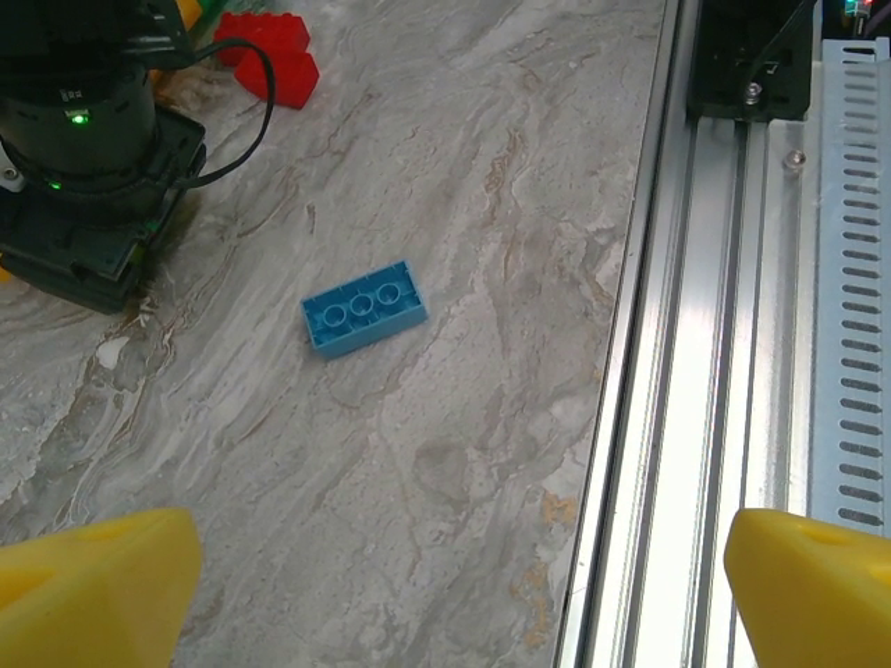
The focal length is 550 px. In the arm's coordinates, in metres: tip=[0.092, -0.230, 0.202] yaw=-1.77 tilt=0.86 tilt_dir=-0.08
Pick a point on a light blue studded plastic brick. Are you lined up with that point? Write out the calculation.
Light blue studded plastic brick: at (379, 305)
Where the gripper would land if it went straight down: (512, 557)
Error right in the image ≈ -0.068 m
Error up in the image ≈ 0.130 m
Image right, in the arm's axes = (cos(yaw), sin(yaw)) = (cos(-1.77), sin(-1.77)) = (-0.198, -0.980)
Image up, in the arm's axes = (-sin(yaw), cos(yaw)) = (0.980, -0.198)
Move = error right × image right + error up × image up = -0.068 × (-0.198, -0.980) + 0.130 × (0.980, -0.198) = (0.141, 0.041) m
Target = tip + move = (0.092, -0.230) + (0.141, 0.041) = (0.233, -0.189) m
Distance to move = √(0.141² + 0.041²) = 0.147 m
Lined up (within 0.02 m)? 0.147 ≥ 0.02, so no
